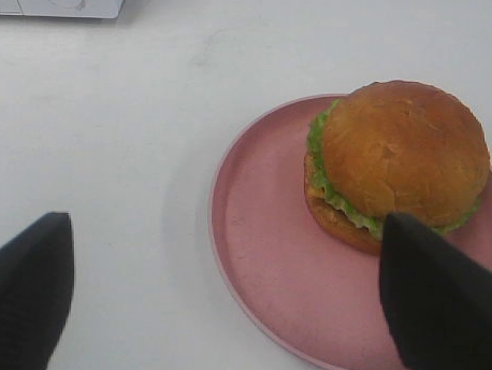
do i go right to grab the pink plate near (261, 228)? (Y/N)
Y
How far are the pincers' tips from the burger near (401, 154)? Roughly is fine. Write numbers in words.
twenty-two centimetres
